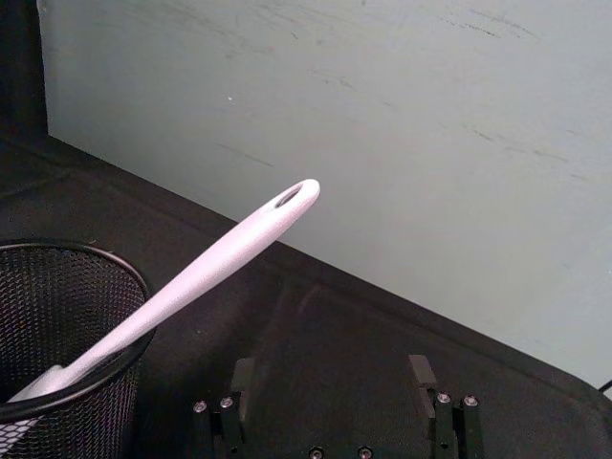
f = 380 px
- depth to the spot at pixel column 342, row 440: 9.9 inches
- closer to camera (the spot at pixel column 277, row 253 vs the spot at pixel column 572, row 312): The spot at pixel column 277, row 253
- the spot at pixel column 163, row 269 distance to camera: 12.7 inches
